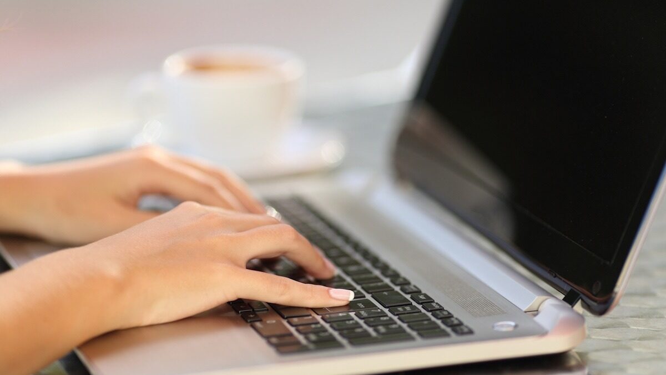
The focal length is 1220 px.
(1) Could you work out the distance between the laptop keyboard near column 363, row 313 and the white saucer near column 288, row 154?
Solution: about 34.5 cm
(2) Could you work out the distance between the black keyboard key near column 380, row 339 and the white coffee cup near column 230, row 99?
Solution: about 37.3 cm
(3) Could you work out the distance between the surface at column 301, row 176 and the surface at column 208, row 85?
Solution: about 9.9 cm
